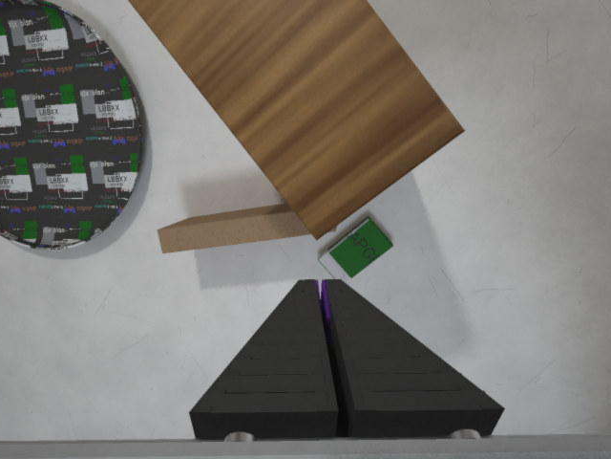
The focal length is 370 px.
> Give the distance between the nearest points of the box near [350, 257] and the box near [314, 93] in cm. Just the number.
3
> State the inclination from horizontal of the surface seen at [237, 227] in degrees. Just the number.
0
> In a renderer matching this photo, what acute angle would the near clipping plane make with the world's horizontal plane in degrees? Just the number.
14
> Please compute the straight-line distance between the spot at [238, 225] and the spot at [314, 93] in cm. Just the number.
15
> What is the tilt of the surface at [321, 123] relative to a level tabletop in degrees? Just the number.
0
